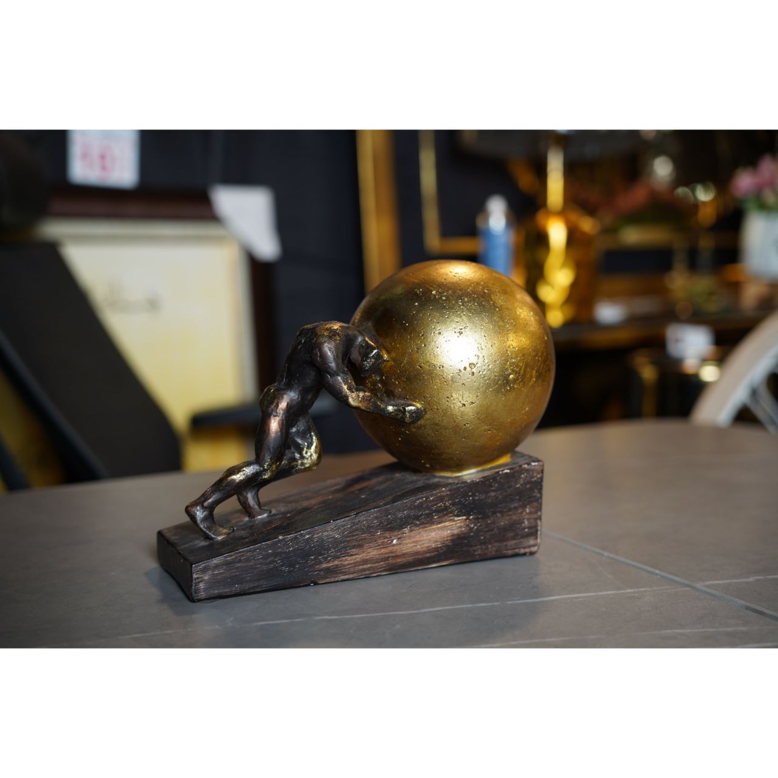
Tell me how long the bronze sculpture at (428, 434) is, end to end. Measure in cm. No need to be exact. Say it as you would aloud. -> thirty centimetres
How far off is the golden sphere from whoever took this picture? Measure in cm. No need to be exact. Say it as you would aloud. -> eighty-five centimetres
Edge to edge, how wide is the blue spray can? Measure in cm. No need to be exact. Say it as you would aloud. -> six centimetres
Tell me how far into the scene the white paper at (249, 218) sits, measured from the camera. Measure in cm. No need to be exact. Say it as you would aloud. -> two hundred twenty-six centimetres
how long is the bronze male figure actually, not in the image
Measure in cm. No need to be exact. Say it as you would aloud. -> seventeen centimetres
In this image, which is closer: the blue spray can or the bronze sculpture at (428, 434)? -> the bronze sculpture
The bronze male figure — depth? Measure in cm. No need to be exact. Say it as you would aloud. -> eighty-eight centimetres
